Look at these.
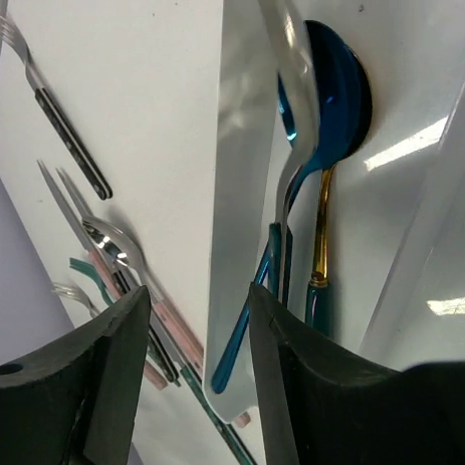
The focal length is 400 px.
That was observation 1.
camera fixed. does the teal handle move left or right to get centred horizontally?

Left

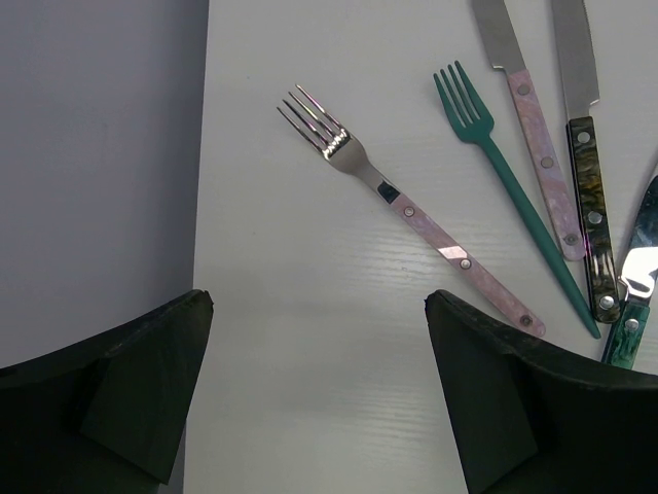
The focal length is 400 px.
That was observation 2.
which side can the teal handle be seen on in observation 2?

Right

